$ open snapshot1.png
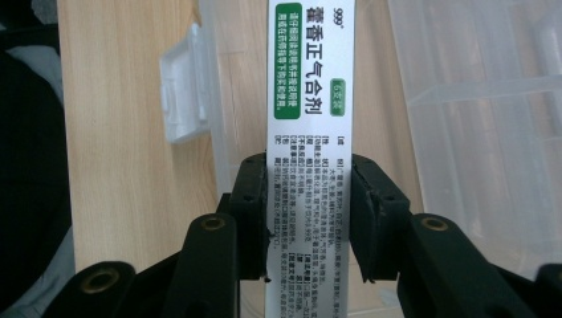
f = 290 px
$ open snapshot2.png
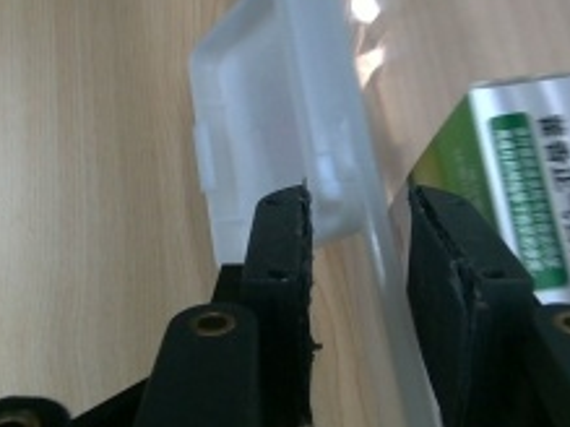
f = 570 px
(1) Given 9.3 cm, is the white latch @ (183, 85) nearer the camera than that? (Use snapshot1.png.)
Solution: no
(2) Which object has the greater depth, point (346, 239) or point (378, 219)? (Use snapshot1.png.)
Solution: point (346, 239)
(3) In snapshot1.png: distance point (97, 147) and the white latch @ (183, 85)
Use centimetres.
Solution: 11.6 cm
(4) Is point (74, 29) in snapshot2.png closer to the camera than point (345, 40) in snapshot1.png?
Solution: no
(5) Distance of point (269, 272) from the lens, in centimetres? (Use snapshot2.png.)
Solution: 7.6 cm
